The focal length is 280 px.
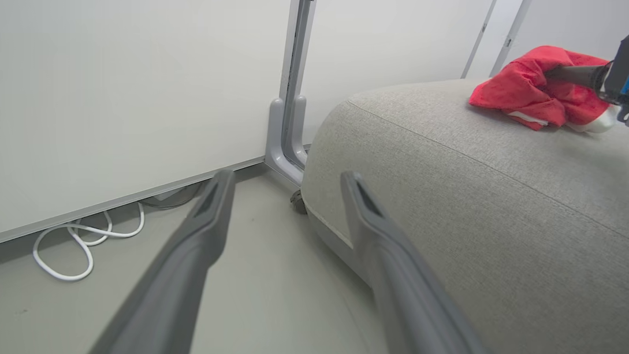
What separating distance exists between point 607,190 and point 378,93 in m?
0.310

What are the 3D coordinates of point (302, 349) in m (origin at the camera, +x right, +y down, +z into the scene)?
(-0.019, 0.269, 0.453)

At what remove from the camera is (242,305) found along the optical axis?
19.45 inches

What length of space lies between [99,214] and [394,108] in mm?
631

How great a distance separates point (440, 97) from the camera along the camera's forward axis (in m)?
0.461

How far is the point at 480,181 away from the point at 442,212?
5.7cm

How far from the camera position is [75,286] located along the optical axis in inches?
17.91

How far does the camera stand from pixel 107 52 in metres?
0.398

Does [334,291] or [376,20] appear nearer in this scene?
[334,291]

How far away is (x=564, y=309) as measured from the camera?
0.930 ft

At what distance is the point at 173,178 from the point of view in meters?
0.602

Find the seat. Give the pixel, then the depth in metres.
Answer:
(477, 218), 0.329 metres

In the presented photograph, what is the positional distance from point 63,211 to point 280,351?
17.62 inches

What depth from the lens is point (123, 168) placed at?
20.15 inches

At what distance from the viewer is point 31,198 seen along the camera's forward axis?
42.6 cm

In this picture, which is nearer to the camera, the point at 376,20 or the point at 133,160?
the point at 133,160

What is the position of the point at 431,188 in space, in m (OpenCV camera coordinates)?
(0.146, 0.014, 0.362)

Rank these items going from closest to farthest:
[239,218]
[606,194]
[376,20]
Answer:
1. [606,194]
2. [239,218]
3. [376,20]

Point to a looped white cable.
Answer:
[78,247]
